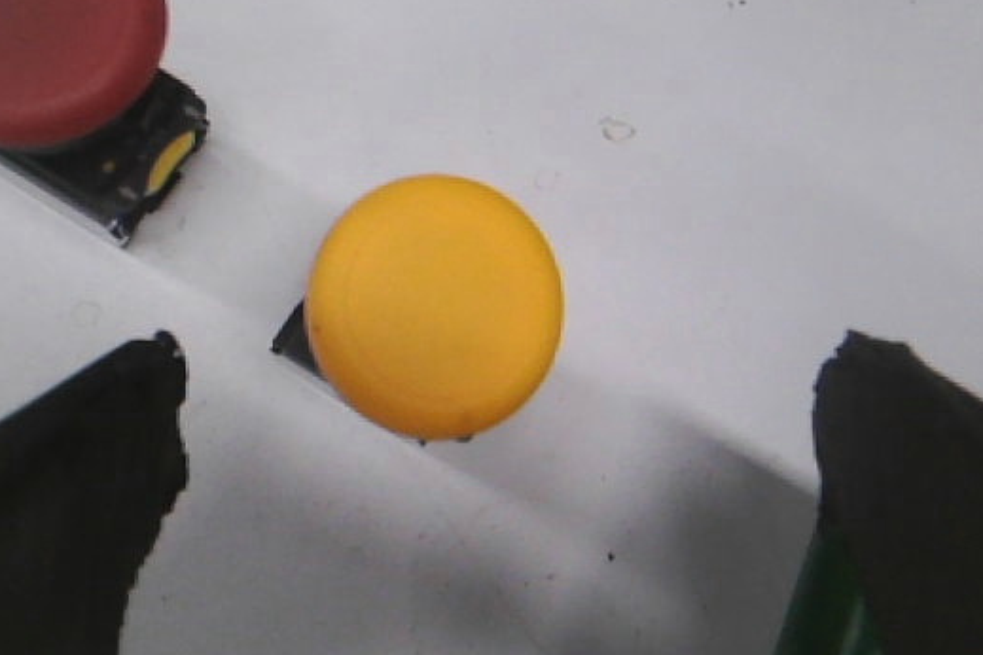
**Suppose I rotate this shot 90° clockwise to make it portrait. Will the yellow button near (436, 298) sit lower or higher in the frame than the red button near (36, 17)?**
lower

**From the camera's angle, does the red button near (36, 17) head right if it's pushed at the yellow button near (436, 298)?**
yes

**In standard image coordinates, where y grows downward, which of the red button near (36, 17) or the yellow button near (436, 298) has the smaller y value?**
the red button

